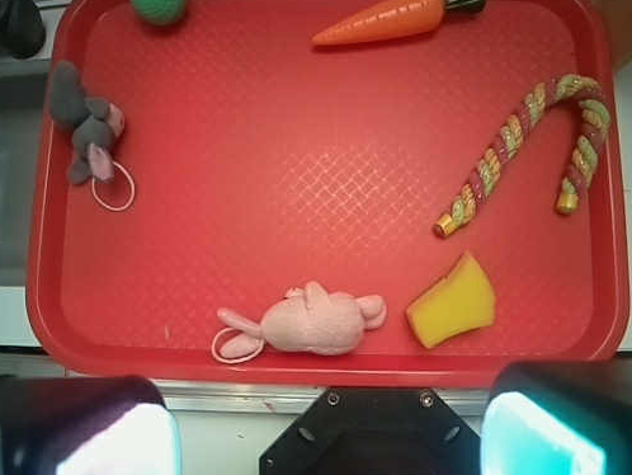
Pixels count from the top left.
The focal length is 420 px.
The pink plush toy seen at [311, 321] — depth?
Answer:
10.8in
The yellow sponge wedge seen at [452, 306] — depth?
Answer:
11.3in
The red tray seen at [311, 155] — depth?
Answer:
12.6in
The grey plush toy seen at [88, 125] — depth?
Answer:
11.8in
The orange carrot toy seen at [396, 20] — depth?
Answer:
12.3in
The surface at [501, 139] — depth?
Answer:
12.1in
